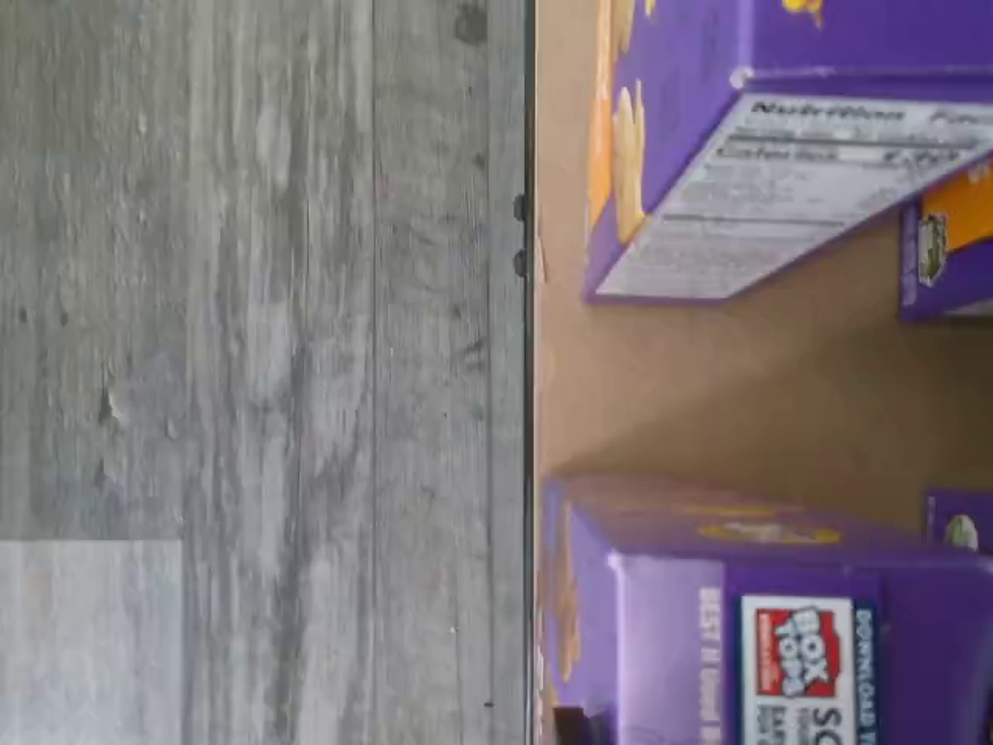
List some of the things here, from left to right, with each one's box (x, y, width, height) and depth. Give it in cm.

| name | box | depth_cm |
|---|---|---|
| purple cardboard box | [585, 0, 408, 301] | 13.8 |
| purple cardboard box | [900, 161, 93, 160] | 28.0 |
| purple cardboard box | [925, 489, 68, 67] | 28.9 |

